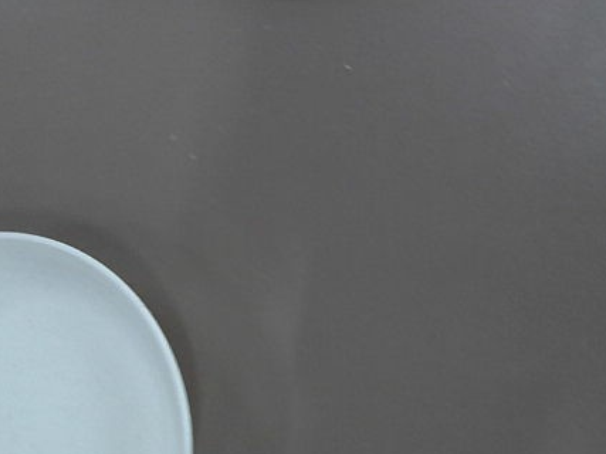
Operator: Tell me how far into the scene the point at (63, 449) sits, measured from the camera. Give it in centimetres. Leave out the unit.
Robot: 32.3
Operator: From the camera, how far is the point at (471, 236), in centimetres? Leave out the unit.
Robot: 29.8
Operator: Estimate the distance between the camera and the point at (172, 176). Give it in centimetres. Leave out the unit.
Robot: 33.3
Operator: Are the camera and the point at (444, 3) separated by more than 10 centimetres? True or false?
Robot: True
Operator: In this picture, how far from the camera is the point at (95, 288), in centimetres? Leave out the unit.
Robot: 31.9
